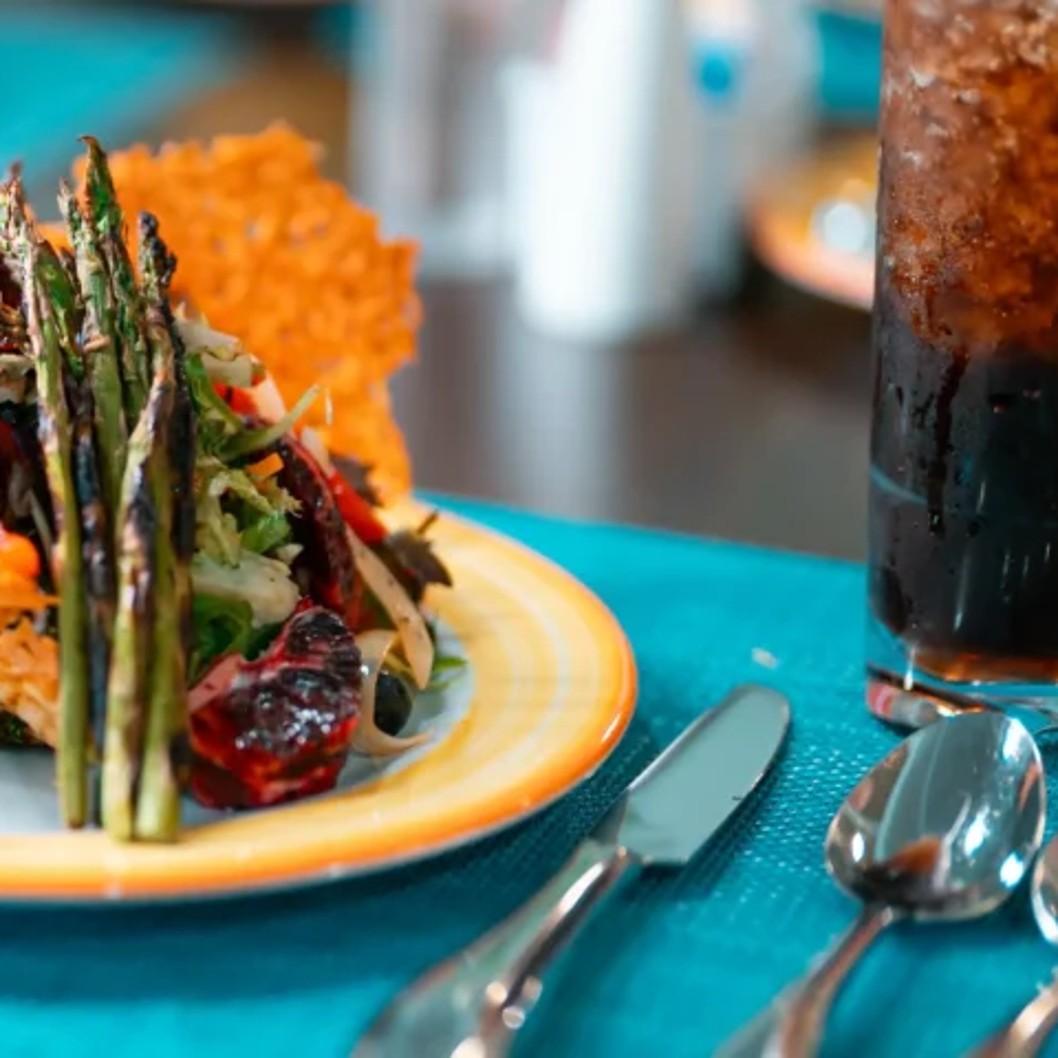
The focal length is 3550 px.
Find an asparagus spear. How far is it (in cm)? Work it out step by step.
Position in the image: (67, 490)
Edges: (16, 175), (89, 821)
Size in pixels = √((89 - 16)² + (821 - 175)²) = 650 px
Real size ≈ 13.7 cm
Depth = focal length × real size / size in pixels = 3550 × 13.7 / 650 = 74.8 cm
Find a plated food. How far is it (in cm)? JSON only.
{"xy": [29, 580], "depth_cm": 71.6}
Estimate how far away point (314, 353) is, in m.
0.887
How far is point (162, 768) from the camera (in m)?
0.712
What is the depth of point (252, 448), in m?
0.794
